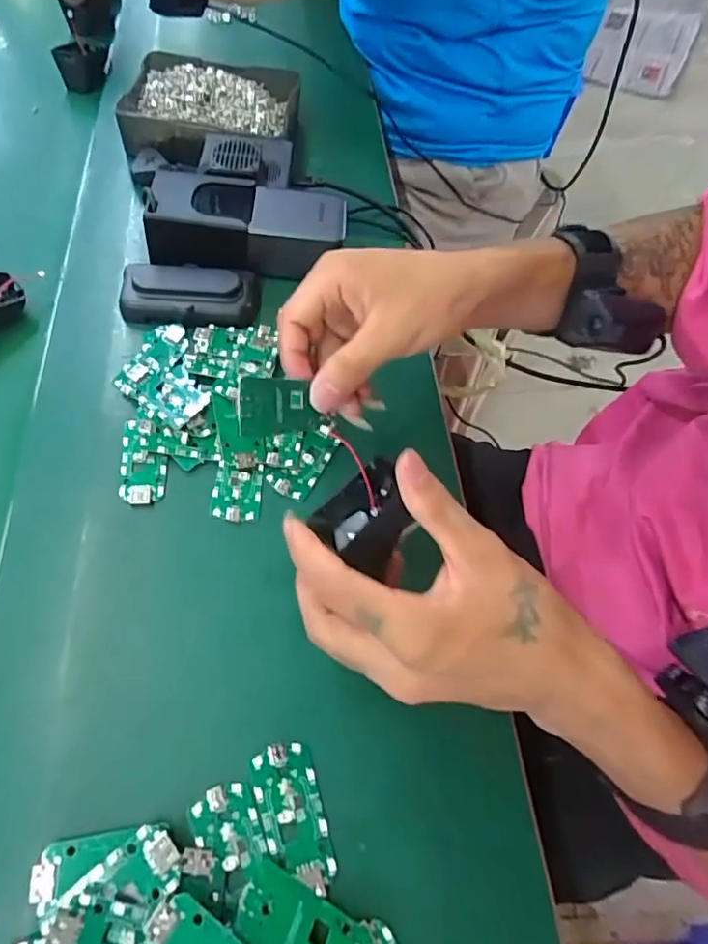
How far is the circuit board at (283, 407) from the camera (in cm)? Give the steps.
Endpoints: (238, 419), (328, 419)
Real size ≈ 5.0 cm
Size in pixels = 328 - 238 = 90 px
Focal length ≈ 540 px
Depth = focal length · real size / size in pixels = 540 · 5.0 / 90 = 30.0 cm
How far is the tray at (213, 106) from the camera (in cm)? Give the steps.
Endpoints: (118, 102), (297, 127)
Real size ≈ 18.0 cm
Size in pixels = √((297 - 118)² + (127 - 102)²) = 181 px
Depth = focal length · real size / size in pixels = 540 · 18.0 / 181 = 53.7 cm
